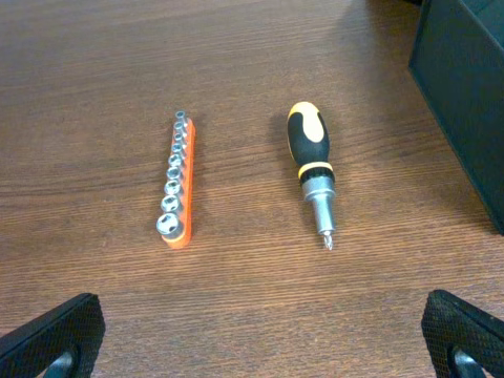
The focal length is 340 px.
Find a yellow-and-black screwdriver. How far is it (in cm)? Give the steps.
Position in the image: (308, 131)
Edge pixels: (299, 178), (333, 173)
Size in pixels = sqrt((333 - 299)**2 + (178 - 173)**2) = 34 px
Physical size ~ 2.3 cm
Depth = focal length * physical size / size in pixels = 340 * 2.3 / 34 = 23.0 cm
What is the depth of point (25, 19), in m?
0.48
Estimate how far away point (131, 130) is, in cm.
31.6
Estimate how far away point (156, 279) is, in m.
0.23
